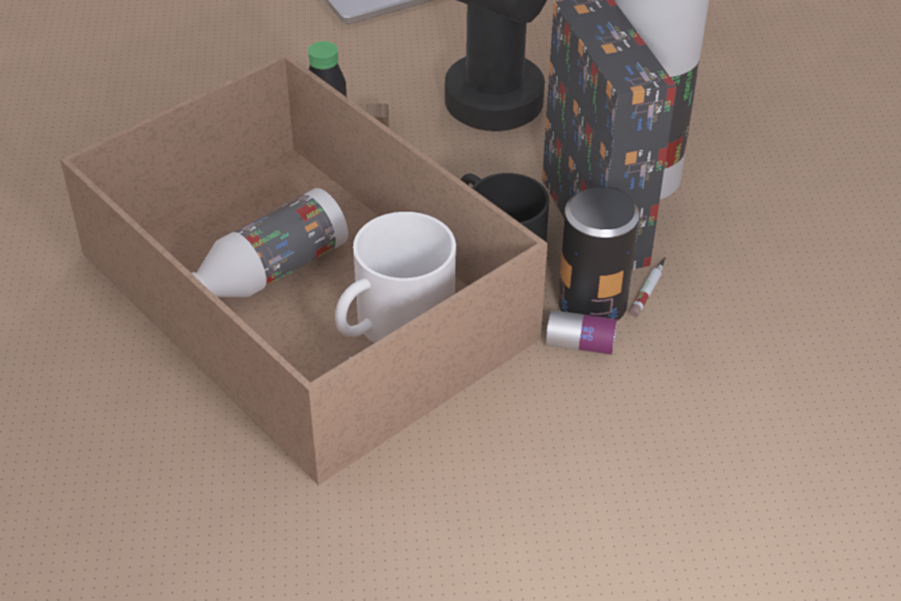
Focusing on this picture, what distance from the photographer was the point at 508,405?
1.24m

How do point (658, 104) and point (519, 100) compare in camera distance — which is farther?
point (519, 100)

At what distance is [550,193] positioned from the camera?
144.7cm

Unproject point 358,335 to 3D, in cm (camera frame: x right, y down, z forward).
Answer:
(-8.5, 3.3, 129.9)

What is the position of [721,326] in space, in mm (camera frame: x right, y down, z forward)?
(255, 24, 1314)

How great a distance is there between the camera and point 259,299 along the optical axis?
1.33 m

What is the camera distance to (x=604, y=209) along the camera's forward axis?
1.25 metres

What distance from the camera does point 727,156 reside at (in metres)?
1.50

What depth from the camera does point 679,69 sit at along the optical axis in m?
1.33

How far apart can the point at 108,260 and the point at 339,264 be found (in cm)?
22.0

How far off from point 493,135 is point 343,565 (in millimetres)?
574

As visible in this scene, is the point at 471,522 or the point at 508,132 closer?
the point at 471,522

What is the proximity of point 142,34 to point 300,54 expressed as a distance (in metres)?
0.20

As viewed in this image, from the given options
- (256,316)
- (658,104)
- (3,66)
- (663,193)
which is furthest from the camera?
(3,66)

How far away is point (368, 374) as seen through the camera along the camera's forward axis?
3.734ft

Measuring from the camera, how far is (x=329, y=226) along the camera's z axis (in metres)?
1.34

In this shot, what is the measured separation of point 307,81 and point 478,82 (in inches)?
8.10

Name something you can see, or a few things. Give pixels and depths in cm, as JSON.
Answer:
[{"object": "can", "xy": [598, 253], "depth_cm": 124.1}, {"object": "pen", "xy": [647, 289], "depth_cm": 133.5}]
